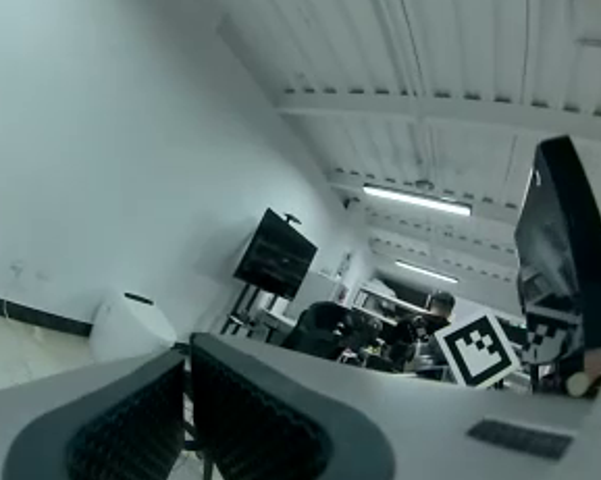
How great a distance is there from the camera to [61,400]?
0.196 ft

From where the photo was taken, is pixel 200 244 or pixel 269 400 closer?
pixel 269 400

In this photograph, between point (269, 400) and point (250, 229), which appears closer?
point (269, 400)

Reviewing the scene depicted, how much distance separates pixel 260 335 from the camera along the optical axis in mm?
3539

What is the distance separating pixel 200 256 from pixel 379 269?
3749 mm

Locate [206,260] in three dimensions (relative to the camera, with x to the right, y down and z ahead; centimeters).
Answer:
(-84.3, 20.7, 282.9)

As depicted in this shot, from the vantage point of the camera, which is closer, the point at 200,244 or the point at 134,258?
the point at 134,258

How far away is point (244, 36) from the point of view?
2367 mm

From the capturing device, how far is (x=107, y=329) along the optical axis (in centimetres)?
184.1

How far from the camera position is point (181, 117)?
6.913ft

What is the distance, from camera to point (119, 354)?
176.3 centimetres

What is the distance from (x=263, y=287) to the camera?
3.108 m

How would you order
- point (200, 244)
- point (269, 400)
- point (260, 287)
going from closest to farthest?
1. point (269, 400)
2. point (200, 244)
3. point (260, 287)

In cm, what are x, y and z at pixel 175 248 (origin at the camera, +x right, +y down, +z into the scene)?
(-101.3, 8.9, 247.1)

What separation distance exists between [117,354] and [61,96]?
1.683 m

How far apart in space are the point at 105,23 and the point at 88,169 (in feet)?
3.161

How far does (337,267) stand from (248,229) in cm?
238.7

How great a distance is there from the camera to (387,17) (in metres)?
1.784

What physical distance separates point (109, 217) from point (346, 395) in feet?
7.231

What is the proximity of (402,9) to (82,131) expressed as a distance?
2.158 metres

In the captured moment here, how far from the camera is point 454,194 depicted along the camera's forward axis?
3.744 m

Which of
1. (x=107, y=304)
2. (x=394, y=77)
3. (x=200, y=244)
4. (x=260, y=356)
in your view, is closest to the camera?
(x=260, y=356)

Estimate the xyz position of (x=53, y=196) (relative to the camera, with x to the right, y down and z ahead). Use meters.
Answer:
(-1.460, -0.227, 1.474)
